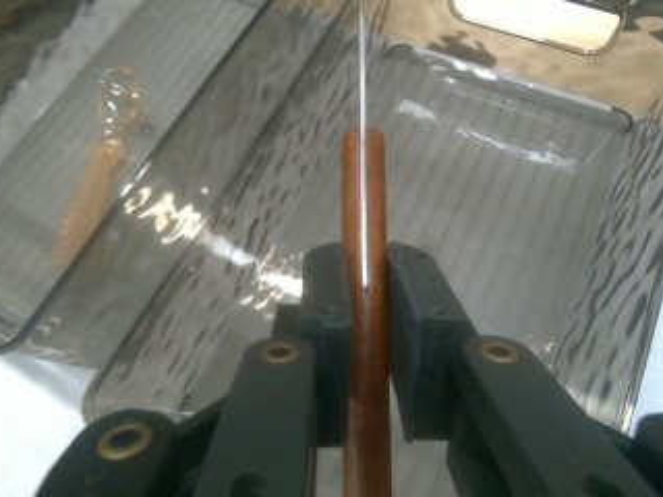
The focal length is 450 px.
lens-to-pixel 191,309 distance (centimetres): 18.8
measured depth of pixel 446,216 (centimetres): 24.4
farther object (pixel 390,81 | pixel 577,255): pixel 390,81
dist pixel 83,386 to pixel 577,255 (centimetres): 26.0
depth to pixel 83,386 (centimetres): 22.5
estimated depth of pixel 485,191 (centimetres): 24.8
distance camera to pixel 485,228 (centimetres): 24.0
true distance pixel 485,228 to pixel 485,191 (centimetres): 2.3
